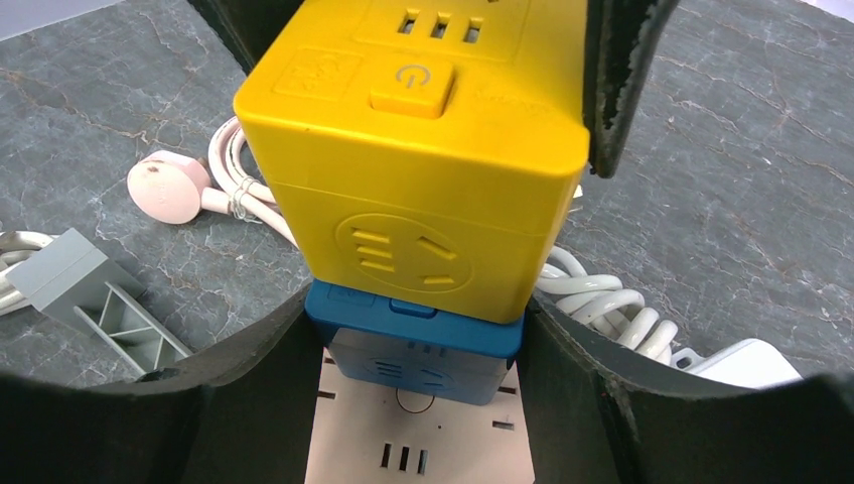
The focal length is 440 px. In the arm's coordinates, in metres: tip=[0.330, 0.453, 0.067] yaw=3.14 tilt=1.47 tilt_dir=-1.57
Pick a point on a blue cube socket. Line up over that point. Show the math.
Blue cube socket: pixel (407, 347)
Going straight down, the gripper lands at: (420, 292)
Offset right in the picture ~ -0.004 m
Offset up in the picture ~ -0.027 m
Picture right, in the arm's axes = (cos(yaw), sin(yaw)) = (cos(3.14), sin(3.14)) = (-1.000, 0.002)
Picture up, in the arm's axes = (-sin(yaw), cos(yaw)) = (-0.002, -1.000)
Move = offset right * picture right + offset up * picture up = -0.004 * (-1.000, 0.002) + (-0.027) * (-0.002, -1.000) = (0.004, 0.027) m
New position = tip + move = (0.330, 0.453) + (0.004, 0.027) = (0.334, 0.480) m
Distance to move = sqrt(0.004**2 + 0.027**2) = 0.027 m
Already lined up (within 0.02 m)? 0.027 >= 0.02, so no
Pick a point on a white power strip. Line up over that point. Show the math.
White power strip: pixel (440, 441)
Going straight down, the gripper lands at: (420, 292)
Offset right in the picture ~ 0.007 m
Offset up in the picture ~ -0.043 m
Picture right, in the arm's axes = (cos(yaw), sin(yaw)) = (cos(3.14), sin(3.14)) = (-1.000, 0.002)
Picture up, in the arm's axes = (-sin(yaw), cos(yaw)) = (-0.002, -1.000)
Move = offset right * picture right + offset up * picture up = 0.007 * (-1.000, 0.002) + (-0.043) * (-0.002, -1.000) = (-0.007, 0.043) m
New position = tip + move = (0.330, 0.453) + (-0.007, 0.043) = (0.323, 0.496) m
Distance to move = sqrt((-0.007)**2 + 0.043**2) = 0.044 m
Already lined up (within 0.02 m)? 0.044 >= 0.02, so no
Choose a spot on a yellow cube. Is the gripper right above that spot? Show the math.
Yellow cube: pixel (407, 101)
Going straight down, the gripper lands at: (420, 292)
Offset right in the picture ~ -0.004 m
Offset up in the picture ~ -0.012 m, after correcting for the viewing angle (in raw pixels, the point is above the landing spot)
Picture right, in the arm's axes = (cos(yaw), sin(yaw)) = (cos(3.14), sin(3.14)) = (-1.000, 0.002)
Picture up, in the arm's axes = (-sin(yaw), cos(yaw)) = (-0.002, -1.000)
Move = offset right * picture right + offset up * picture up = -0.004 * (-1.000, 0.002) + (-0.012) * (-0.002, -1.000) = (0.004, 0.012) m
New position = tip + move = (0.330, 0.453) + (0.004, 0.012) = (0.334, 0.465) m
Distance to move = sqrt(0.004**2 + 0.012**2) = 0.013 m
Lined up (within 0.02 m)? 0.013 < 0.02, so yes
